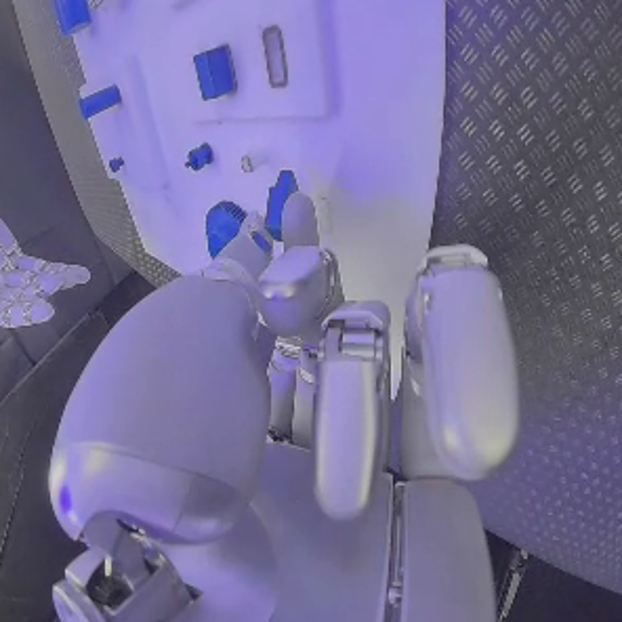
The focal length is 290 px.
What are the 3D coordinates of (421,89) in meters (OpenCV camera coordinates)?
(0.050, -0.071, 0.103)

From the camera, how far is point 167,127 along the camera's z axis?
194mm

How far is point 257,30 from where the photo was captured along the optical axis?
111 millimetres

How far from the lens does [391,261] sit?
15.7cm

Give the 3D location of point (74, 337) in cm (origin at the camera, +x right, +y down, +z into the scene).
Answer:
(-99.6, 11.7, 93.8)

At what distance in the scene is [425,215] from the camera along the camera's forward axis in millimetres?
132

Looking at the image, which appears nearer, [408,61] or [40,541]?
[408,61]

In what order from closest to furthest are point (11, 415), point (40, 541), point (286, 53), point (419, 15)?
1. point (419, 15)
2. point (286, 53)
3. point (40, 541)
4. point (11, 415)

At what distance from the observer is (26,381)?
0.799 m

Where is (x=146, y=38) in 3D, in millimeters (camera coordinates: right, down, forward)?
(-118, -169, 151)

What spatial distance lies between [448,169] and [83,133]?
48.8 cm

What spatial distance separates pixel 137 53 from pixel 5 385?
1.357 metres

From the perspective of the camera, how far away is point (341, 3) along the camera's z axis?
0.312 feet

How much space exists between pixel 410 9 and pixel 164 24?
0.161 meters

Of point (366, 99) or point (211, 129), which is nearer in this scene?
point (366, 99)

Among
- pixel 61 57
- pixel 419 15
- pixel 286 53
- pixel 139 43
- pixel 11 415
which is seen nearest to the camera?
pixel 419 15

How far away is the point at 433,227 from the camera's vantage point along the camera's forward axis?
0.455 feet

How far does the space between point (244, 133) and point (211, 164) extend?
47 millimetres

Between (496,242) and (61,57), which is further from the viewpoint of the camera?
(61,57)

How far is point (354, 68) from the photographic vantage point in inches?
4.34

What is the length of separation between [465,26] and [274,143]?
0.112m

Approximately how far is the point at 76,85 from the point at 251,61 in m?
0.345

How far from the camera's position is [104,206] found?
1.339ft
